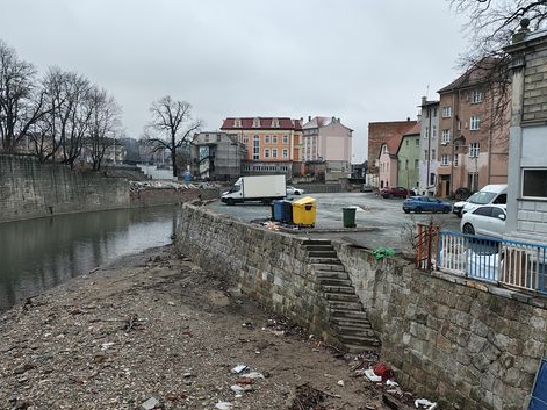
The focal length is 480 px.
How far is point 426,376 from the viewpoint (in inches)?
351

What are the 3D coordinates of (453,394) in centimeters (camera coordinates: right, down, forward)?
(309, 325, 826)

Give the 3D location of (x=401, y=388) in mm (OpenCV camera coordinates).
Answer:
(2469, 3554, 9291)

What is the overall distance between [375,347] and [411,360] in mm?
1425

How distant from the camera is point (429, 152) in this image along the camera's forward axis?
45858 mm

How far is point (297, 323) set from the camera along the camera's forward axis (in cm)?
1286

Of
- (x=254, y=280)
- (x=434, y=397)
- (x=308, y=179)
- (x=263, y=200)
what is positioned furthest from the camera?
(x=308, y=179)

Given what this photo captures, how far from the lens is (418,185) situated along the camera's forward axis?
48.6 metres

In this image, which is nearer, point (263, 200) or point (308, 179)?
point (263, 200)

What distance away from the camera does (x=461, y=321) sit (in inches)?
331

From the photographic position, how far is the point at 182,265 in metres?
21.6

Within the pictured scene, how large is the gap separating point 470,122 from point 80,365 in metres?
37.6

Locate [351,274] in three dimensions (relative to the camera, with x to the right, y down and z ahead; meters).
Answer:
(1.95, 1.75, 12.02)

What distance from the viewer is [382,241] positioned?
14.5 meters

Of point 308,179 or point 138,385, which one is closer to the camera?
point 138,385

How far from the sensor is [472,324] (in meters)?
8.14

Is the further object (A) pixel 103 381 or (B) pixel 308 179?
(B) pixel 308 179

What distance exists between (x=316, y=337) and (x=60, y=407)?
599cm

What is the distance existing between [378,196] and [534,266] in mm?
39469

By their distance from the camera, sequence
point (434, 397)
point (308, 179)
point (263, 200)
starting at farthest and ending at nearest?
point (308, 179), point (263, 200), point (434, 397)

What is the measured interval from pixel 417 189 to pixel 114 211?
104 feet

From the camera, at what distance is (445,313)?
881 centimetres

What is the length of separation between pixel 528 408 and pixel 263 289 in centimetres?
917
